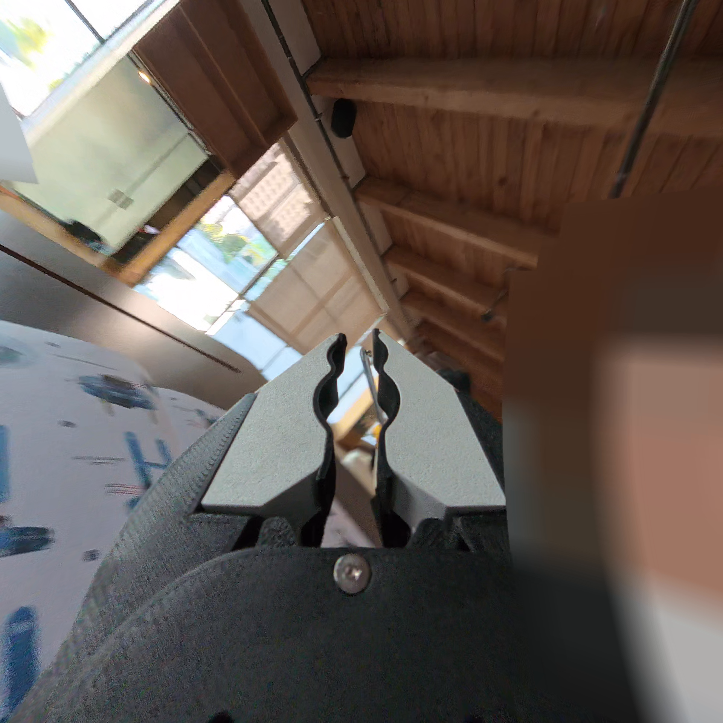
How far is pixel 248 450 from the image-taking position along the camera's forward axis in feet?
0.25

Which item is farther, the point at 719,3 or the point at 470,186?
the point at 470,186

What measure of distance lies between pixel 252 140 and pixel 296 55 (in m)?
0.84

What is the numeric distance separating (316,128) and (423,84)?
4.583 feet

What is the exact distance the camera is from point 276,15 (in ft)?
8.25

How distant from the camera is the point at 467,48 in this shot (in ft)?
6.56

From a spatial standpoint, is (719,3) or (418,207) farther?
(418,207)

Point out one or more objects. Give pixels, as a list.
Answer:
- screwdriver shaft [366, 372]

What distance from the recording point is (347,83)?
252.9cm

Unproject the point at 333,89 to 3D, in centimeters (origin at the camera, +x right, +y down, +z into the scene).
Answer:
(-24.8, -243.2, 271.5)

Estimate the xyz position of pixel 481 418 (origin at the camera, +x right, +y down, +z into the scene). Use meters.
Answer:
(0.034, 0.016, 0.085)

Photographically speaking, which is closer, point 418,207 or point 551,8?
point 551,8

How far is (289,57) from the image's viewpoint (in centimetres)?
243.6

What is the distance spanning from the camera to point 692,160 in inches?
65.26

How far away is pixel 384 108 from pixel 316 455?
3.70m

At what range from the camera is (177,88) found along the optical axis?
92.04 inches

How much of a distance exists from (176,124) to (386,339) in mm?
3864

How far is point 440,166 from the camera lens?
2.97 m
